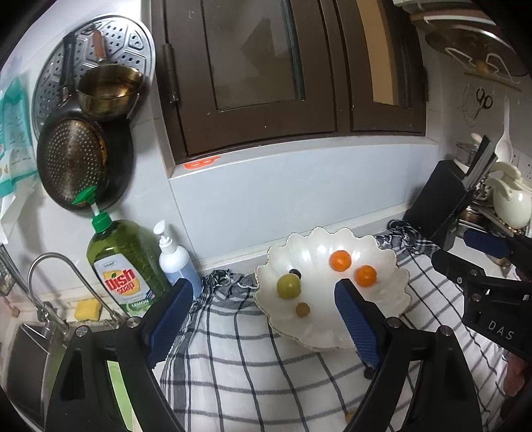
<question>Is the green fruit @ (289,285) too wide for the jaws at an opening of 2 cm? Return a boolean.</question>
<answer>true</answer>
<question>Relative to where the white scalloped bowl @ (322,330) is in the frame, is the orange @ (340,258) up or down?</question>
<answer>up</answer>
